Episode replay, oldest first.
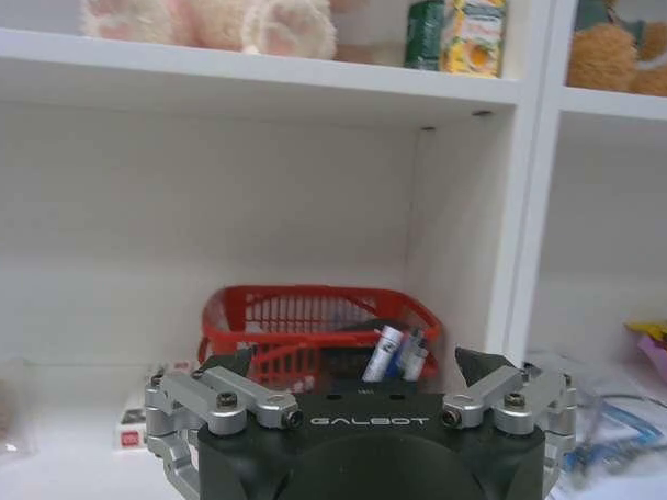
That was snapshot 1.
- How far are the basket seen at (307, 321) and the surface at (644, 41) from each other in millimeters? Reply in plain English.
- Between the basket seen at (307, 321) and the surface at (644, 41), the distance is 520 millimetres.
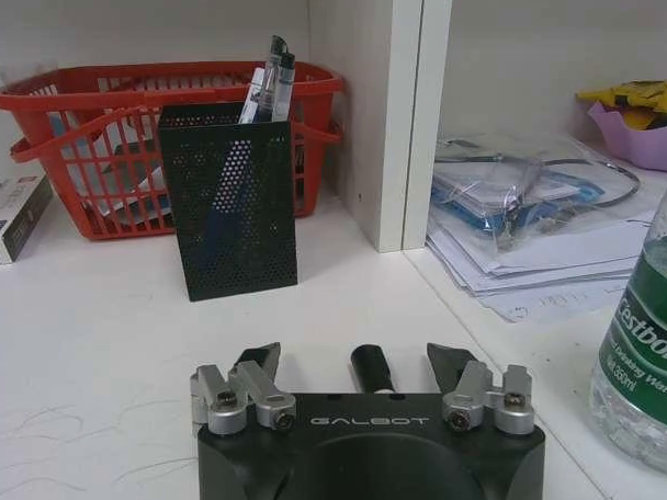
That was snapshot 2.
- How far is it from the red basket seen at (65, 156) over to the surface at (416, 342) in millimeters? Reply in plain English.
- Taking depth into account, the red basket seen at (65, 156) and the surface at (416, 342) are 269 millimetres apart.
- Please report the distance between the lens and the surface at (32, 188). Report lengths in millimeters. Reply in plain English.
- In camera coordinates, the surface at (32, 188) has a depth of 392 millimetres.
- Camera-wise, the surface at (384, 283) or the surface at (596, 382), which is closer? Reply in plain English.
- Measured from the camera, the closer of the surface at (384, 283) and the surface at (596, 382) is the surface at (596, 382).
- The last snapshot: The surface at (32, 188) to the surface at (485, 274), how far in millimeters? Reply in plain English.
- The real-world distance between the surface at (32, 188) and the surface at (485, 274) is approximately 399 millimetres.
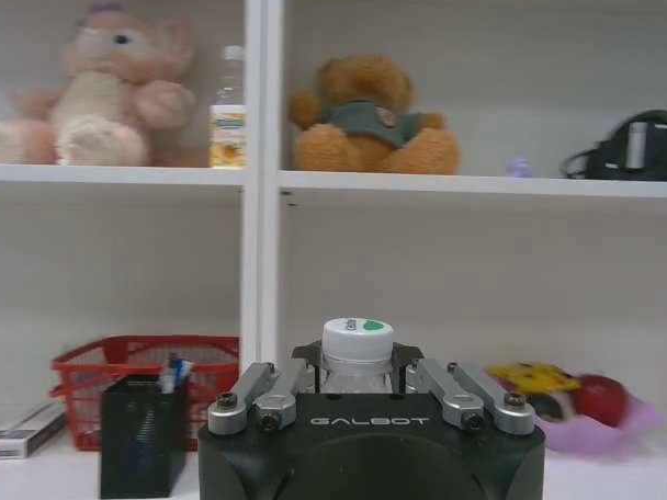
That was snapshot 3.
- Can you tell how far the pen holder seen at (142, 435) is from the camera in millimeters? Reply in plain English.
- The pen holder seen at (142, 435) sits 428 millimetres from the camera.
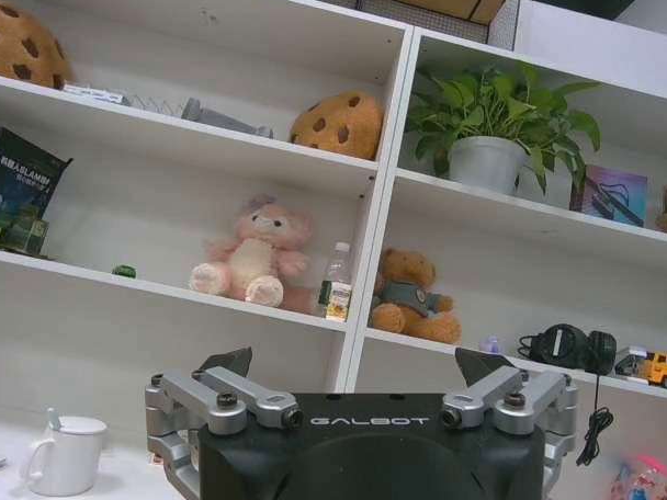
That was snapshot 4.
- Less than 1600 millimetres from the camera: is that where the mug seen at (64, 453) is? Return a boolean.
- true
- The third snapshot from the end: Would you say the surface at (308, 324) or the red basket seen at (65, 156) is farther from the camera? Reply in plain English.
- Between the surface at (308, 324) and the red basket seen at (65, 156), the one lying at greater depth is the red basket seen at (65, 156).
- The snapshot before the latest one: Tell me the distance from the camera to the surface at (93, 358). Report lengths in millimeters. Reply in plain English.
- The distance from the camera to the surface at (93, 358) comes out to 622 millimetres.
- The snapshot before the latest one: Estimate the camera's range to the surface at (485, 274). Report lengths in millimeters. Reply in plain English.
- Judging by eye, the surface at (485, 274) is 707 millimetres from the camera.
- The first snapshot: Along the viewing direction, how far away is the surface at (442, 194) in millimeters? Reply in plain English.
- The estimated depth of the surface at (442, 194) from the camera is 476 millimetres.
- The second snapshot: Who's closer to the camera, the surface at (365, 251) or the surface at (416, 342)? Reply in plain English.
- Looking at the surface at (365, 251) and the surface at (416, 342), what sits nearer the lens is the surface at (416, 342).
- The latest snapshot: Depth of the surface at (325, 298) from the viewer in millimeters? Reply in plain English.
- The z-distance from the camera to the surface at (325, 298) is 958 millimetres.
